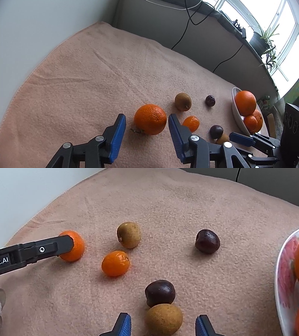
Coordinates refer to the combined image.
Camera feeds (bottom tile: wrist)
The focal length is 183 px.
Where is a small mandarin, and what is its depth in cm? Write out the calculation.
Pixel: (116, 263)
Edge pixels: (102, 270), (129, 257)
Span in the image = sqrt((129 - 102)^2 + (270 - 257)^2) = 30 px
Real span ≈ 3.0 cm
Distance from the camera = focal length * real span / span in the image = 183 * 3.0 / 30 = 18.3 cm
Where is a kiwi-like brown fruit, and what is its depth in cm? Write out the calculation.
Pixel: (129, 234)
Edge pixels: (117, 237), (140, 232)
Span in the image = sqrt((140 - 117)^2 + (237 - 232)^2) = 24 px
Real span ≈ 2.5 cm
Distance from the camera = focal length * real span / span in the image = 183 * 2.5 / 24 = 19.1 cm
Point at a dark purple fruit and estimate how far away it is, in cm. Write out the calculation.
Pixel: (160, 293)
Edge pixels: (145, 295), (174, 290)
Span in the image = sqrt((174 - 145)^2 + (295 - 290)^2) = 29 px
Real span ≈ 2.4 cm
Distance from the camera = focal length * real span / span in the image = 183 * 2.4 / 29 = 15.1 cm
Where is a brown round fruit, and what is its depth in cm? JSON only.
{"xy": [165, 320], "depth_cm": 12.1}
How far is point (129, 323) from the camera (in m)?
0.117
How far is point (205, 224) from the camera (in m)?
0.201
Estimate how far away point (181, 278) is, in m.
0.165
